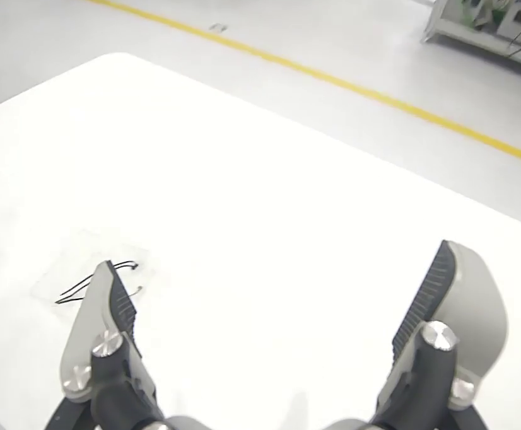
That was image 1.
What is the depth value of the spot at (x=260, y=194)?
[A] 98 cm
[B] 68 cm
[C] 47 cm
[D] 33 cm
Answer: [C]
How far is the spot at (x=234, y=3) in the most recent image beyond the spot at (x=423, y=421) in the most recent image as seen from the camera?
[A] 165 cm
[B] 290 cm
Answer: [B]
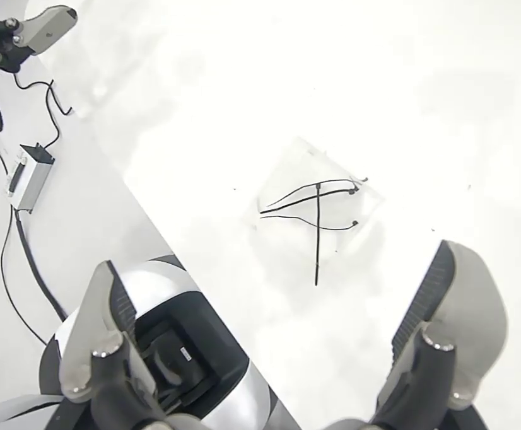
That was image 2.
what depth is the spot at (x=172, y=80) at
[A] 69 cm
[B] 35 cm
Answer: [B]
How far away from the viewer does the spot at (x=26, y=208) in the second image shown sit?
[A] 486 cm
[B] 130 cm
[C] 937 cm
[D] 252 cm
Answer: [B]
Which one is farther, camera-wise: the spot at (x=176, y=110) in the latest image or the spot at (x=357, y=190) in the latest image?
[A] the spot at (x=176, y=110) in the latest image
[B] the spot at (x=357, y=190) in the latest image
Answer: [A]
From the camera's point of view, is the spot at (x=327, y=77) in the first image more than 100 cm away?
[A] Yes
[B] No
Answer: [A]
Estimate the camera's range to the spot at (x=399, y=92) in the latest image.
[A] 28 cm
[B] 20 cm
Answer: [A]
